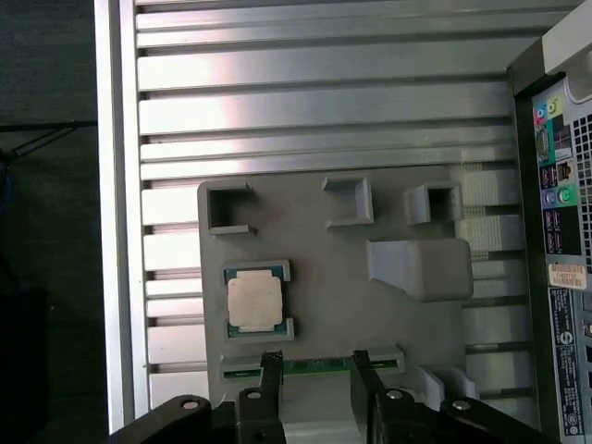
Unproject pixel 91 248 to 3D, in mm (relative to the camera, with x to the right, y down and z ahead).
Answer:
(-647, 72, 1162)

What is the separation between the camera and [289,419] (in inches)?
12.04

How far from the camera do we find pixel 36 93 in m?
1.19

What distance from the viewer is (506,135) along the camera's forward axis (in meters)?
0.32

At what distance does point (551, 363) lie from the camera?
0.978ft

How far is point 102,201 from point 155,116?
0.09 m

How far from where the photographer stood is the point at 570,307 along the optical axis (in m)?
0.30

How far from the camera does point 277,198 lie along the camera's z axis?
315mm

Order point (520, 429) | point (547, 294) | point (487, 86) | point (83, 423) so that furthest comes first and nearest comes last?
point (83, 423) > point (487, 86) > point (547, 294) > point (520, 429)

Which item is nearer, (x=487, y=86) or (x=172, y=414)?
(x=172, y=414)

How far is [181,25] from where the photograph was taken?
1.077 ft

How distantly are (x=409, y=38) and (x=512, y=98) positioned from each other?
0.10 meters

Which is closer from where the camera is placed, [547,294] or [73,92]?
[547,294]

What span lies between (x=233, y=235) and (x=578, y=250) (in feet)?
0.87

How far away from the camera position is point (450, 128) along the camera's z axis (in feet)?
1.06

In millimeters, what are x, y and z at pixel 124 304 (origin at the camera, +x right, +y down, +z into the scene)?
(-148, 69, 319)

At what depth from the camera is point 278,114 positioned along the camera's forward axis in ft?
1.06

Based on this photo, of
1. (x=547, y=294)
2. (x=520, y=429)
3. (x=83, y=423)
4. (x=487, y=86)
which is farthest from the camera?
(x=83, y=423)

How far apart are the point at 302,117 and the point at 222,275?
153 mm

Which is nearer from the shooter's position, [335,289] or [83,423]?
[335,289]

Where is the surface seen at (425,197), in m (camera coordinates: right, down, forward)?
(0.098, -0.021, 0.275)

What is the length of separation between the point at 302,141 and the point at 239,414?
0.848 feet

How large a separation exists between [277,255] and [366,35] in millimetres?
212
